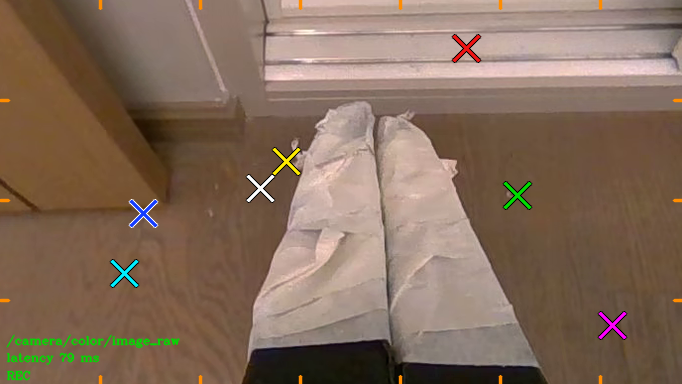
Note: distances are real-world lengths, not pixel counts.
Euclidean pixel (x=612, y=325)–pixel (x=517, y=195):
174 millimetres
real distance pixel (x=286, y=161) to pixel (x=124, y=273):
236 millimetres
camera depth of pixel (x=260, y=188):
793 millimetres
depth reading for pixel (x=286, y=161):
801 millimetres
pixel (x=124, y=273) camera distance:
756 millimetres
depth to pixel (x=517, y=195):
781 millimetres
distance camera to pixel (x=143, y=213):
782 millimetres
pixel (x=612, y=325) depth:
721 millimetres
